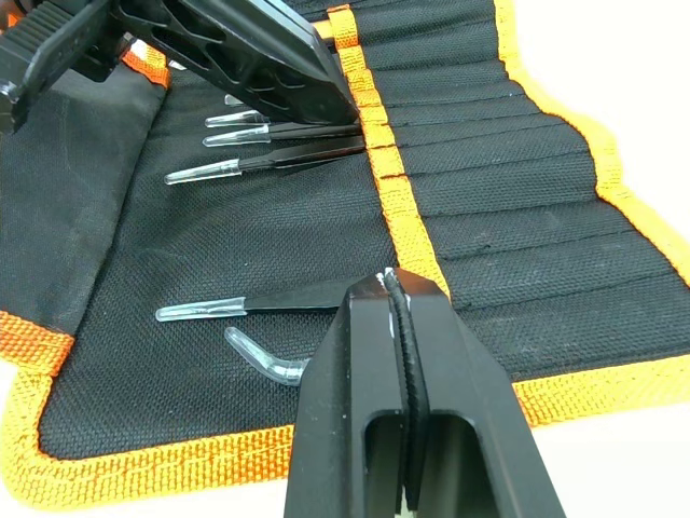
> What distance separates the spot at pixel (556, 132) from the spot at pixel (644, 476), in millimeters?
about 103 millimeters
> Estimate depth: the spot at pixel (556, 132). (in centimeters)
about 14.0 centimeters
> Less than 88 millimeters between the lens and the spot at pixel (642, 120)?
no
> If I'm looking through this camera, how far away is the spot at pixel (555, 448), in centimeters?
about 8.3 centimeters
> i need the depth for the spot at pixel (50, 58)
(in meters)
about 0.101 meters
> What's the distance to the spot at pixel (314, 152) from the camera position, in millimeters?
about 149 millimeters
